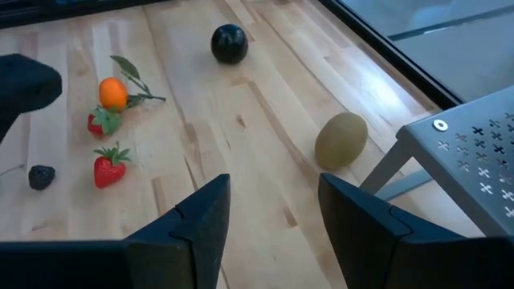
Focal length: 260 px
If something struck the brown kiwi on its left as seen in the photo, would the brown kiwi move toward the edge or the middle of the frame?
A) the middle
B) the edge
B)
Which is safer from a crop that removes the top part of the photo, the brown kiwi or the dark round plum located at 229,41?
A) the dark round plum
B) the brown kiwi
B)
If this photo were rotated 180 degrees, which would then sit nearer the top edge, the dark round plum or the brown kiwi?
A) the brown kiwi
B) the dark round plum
A)
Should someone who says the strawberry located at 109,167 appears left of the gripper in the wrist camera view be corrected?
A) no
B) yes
A)
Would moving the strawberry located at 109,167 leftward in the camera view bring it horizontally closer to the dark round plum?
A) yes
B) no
B)
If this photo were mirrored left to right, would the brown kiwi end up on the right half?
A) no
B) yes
A)
